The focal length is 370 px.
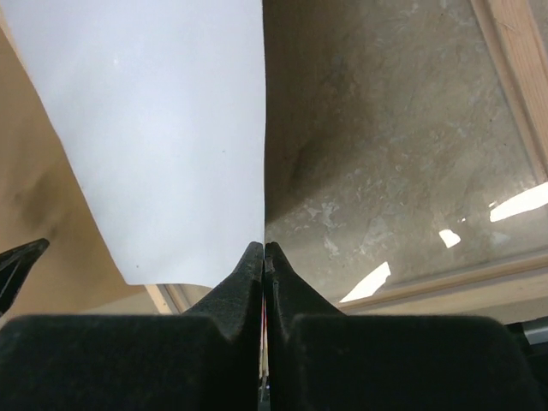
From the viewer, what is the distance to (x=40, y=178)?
0.38 m

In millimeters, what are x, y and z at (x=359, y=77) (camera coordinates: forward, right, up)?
(233, 53, 80)

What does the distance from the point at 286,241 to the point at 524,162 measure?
0.536 ft

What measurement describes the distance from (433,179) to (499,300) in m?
0.09

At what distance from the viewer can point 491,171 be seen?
22.2 cm

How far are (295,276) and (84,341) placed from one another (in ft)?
0.25

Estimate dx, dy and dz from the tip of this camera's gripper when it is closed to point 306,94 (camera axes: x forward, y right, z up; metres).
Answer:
(0.100, 0.025, 0.091)

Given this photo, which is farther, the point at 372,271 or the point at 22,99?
the point at 22,99

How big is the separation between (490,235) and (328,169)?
0.11 meters

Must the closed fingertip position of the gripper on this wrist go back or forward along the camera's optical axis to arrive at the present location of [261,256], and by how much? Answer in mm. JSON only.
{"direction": "back", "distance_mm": 26}

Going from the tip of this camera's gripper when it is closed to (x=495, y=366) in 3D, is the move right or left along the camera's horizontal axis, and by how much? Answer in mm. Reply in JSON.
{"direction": "right", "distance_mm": 23}

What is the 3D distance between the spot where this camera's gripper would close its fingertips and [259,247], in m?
0.01

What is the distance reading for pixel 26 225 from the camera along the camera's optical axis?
412 mm

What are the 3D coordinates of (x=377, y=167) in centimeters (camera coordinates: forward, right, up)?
(24.7, 6.8, 2.5)

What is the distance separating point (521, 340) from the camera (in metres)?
0.25

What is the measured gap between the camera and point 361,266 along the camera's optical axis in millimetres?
274

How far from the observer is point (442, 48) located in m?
0.21

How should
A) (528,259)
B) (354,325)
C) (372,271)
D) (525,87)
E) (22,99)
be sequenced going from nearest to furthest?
1. (354,325)
2. (525,87)
3. (528,259)
4. (372,271)
5. (22,99)

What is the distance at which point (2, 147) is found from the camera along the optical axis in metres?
0.38

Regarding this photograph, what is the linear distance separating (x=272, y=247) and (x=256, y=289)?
0.04 metres

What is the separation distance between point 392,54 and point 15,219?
427 millimetres

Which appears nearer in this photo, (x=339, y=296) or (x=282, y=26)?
(x=282, y=26)

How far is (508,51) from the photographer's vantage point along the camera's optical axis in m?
0.19

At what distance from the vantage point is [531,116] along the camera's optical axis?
0.20 metres

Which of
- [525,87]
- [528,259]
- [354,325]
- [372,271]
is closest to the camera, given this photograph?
[354,325]

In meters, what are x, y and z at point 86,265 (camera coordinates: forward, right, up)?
(0.395, -0.203, -0.064)
